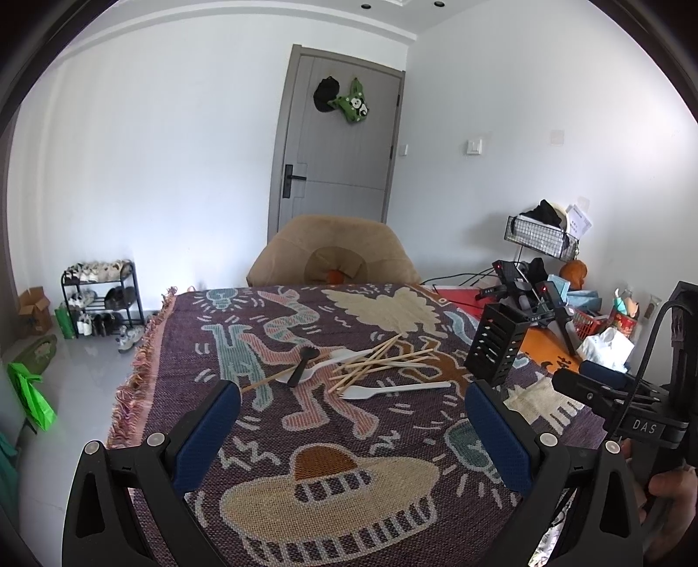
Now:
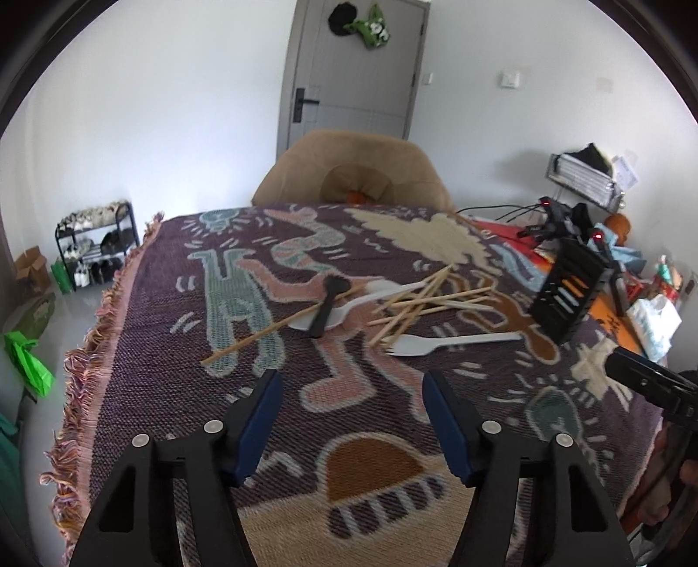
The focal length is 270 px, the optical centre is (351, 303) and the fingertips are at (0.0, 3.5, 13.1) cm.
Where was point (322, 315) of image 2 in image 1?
[297, 373]
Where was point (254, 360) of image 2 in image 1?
[252, 400]
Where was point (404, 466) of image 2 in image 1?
[344, 463]
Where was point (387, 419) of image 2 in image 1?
[336, 436]
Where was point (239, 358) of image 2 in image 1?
[243, 398]
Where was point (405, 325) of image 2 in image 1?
[354, 380]
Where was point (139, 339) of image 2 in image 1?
[172, 384]
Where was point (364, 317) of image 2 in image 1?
[326, 375]
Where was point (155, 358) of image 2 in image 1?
[185, 397]
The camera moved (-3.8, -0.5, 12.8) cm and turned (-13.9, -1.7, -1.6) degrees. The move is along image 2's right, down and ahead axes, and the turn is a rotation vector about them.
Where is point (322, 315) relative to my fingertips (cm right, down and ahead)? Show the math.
Match in image 1: (297, 373)
Lens distortion: too large to triangulate
Depth ≈ 25.9 cm
Right of the camera = (x - centre x) * depth / focal length = (322 - 351) * 25.9 / 270 = -2.8 cm
Down from the camera = (y - centre y) * depth / focal length = (315 - 303) * 25.9 / 270 = 1.2 cm
From the fingertips = (right, down, depth) - fingertips = (-2.8, 1.2, 25.9) - (0.0, 3.5, 13.1) = (-2.8, -2.3, 12.8) cm
Would closing now pinch that exact spot? no
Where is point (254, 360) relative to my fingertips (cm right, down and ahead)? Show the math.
Match in image 1: (252, 400)
Lens distortion: too large to triangulate
Depth ≈ 20.9 cm
Right of the camera ≈ -8.0 cm
Down from the camera ≈ 4.8 cm
From the fingertips = (right, down, depth) - fingertips = (-8.0, 4.8, 20.9) - (0.0, 3.5, 13.1) = (-8.0, 1.3, 7.8) cm
Would closing now pinch that exact spot? no
